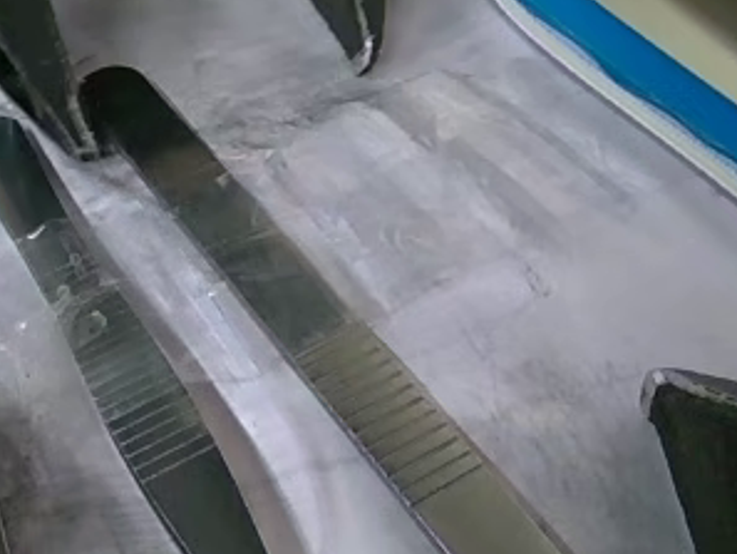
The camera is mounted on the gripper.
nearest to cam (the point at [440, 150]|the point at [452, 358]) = point at [452, 358]
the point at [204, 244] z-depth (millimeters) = 117
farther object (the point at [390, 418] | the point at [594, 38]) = point at [594, 38]
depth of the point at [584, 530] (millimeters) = 98
